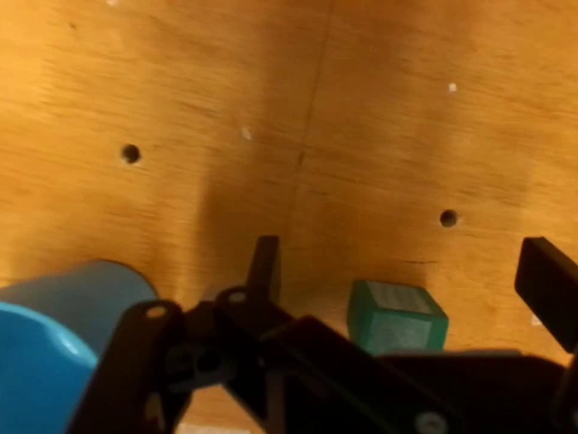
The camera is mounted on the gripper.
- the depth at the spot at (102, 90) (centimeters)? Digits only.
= 21.2
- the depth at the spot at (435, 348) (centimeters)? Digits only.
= 18.1
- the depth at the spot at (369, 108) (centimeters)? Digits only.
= 21.0
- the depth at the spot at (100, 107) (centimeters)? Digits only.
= 21.3
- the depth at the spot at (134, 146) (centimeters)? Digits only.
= 21.7
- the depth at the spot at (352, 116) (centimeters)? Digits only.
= 21.0
